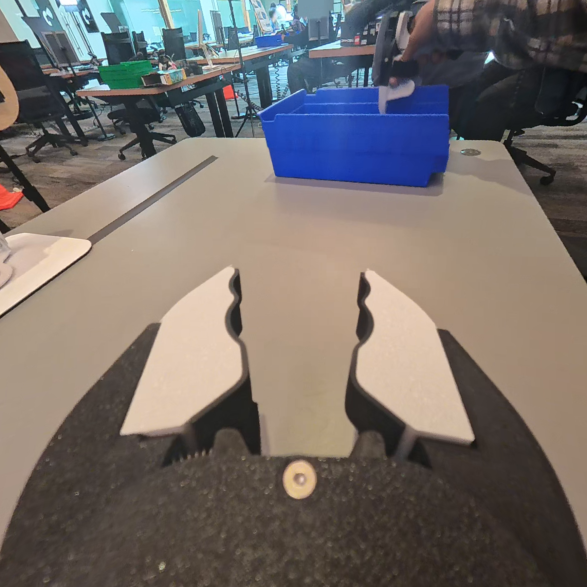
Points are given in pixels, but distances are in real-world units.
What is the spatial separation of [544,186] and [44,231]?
2.64 m

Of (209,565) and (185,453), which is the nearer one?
(209,565)

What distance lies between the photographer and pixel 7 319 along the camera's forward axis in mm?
297

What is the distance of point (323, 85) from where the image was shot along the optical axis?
329.6cm

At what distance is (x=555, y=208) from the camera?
1.63m

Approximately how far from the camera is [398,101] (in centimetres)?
50.1

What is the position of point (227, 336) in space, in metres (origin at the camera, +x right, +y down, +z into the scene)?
(-0.020, 0.014, 0.086)

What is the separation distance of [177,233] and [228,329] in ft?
1.15

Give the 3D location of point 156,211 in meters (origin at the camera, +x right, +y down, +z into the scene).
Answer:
(-0.221, -0.134, 0.452)

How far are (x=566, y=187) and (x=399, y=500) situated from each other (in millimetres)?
2658

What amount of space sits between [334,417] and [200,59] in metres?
3.64

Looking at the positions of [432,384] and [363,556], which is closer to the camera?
[363,556]

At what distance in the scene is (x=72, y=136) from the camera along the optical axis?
12.315 ft

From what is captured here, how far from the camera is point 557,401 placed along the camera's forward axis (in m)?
0.18

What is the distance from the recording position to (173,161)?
0.62 meters

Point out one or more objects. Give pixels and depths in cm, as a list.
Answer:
- grey table [329, 234]: 35.5 cm
- blue bin [358, 149]: 41.3 cm

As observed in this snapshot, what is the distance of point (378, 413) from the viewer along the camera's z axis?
0.07 metres
